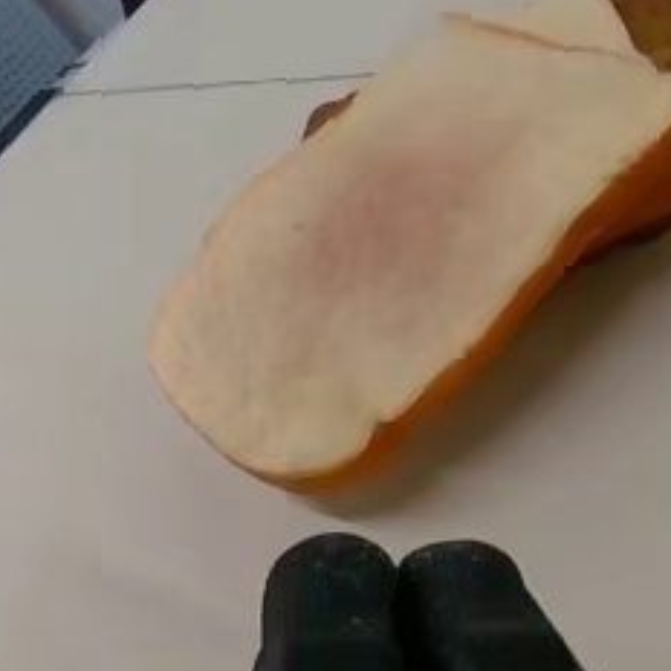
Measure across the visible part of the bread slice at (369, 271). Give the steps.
Physical size ~ 13.8 cm
Opposite edges: (204, 431), (598, 52)
Apparent size = sqrt((598 - 204)**2 + (431 - 52)**2) = 547 px
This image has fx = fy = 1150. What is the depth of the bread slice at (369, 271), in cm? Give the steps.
Distance from the camera = focal length * physical size / apparent size = 1150 * 13.8 / 547 = 29.0 cm
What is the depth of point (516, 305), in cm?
26.6
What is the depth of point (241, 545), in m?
0.315
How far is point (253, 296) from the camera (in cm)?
31.4
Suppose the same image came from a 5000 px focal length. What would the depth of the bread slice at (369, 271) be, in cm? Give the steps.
Distance from the camera = focal length * physical size / apparent size = 5000 * 13.8 / 547 = 126.1 cm
